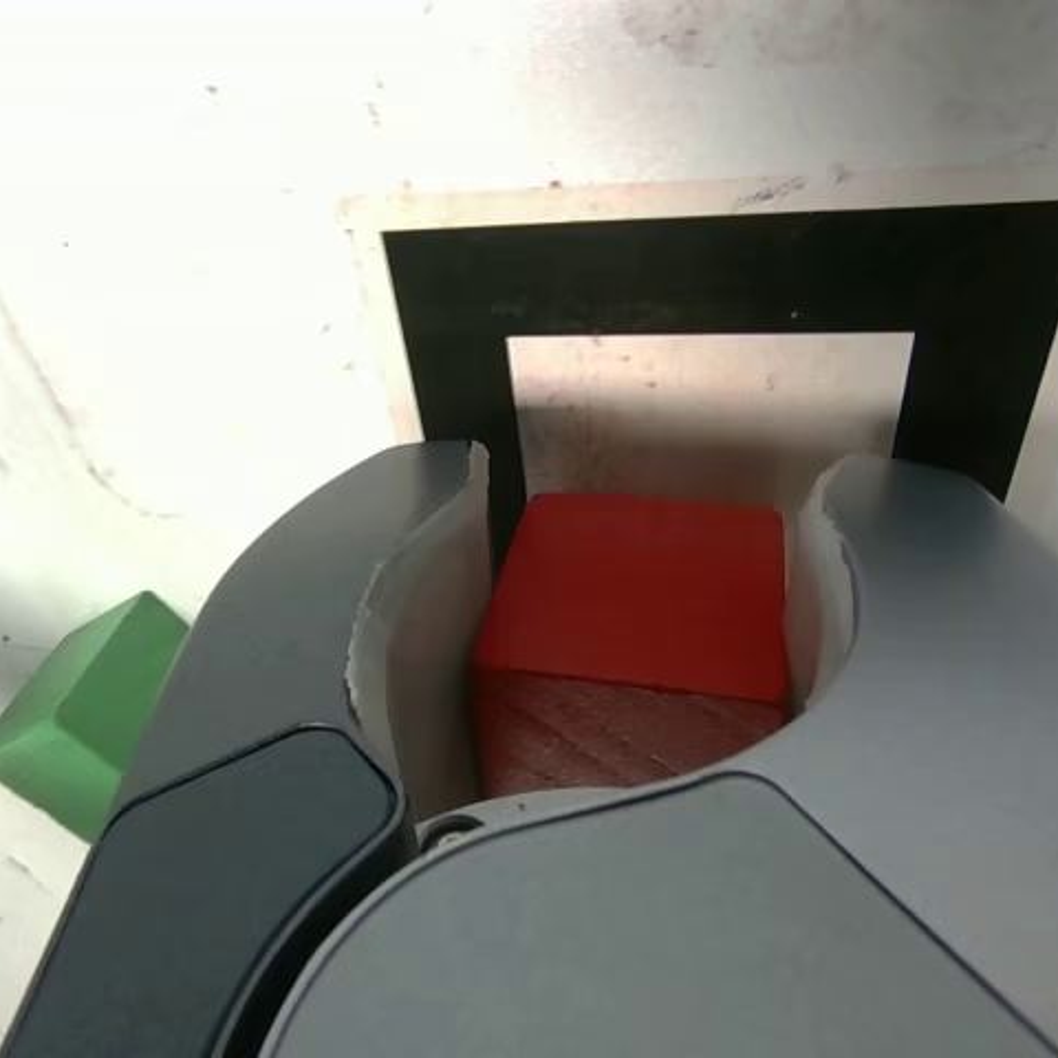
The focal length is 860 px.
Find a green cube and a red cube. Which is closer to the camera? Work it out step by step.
Green cube: at (84, 706), depth ~ 18.5 cm
Red cube: at (635, 629), depth ~ 11.4 cm
Depths: 11.4 < 18.5
Closer: red cube
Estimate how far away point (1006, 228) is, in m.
0.113
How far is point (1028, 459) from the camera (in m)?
0.133
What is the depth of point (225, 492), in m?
0.179
